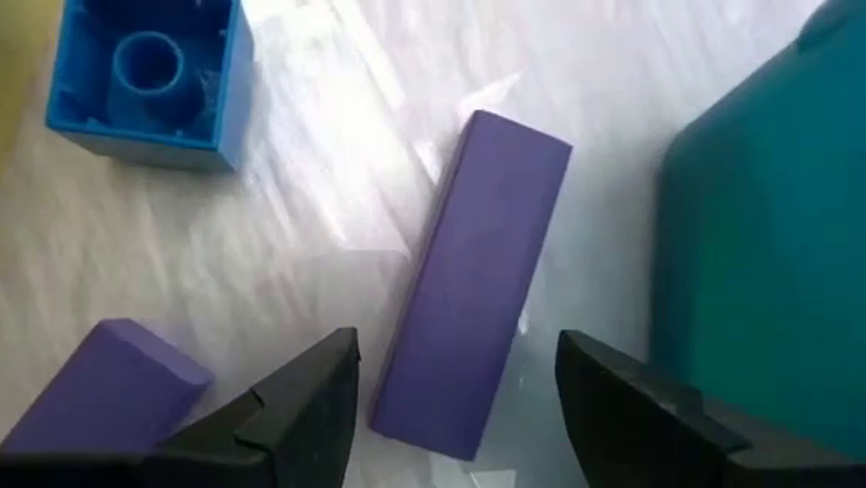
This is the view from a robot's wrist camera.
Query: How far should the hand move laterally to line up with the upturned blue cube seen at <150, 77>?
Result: From here, 6.4 centimetres left.
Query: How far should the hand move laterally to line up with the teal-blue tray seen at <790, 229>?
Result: From here, 5.3 centimetres right.
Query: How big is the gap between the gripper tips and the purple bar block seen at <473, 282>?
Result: roughly 1.8 centimetres
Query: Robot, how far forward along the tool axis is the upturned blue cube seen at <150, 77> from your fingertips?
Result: Roughly 1.5 centimetres.
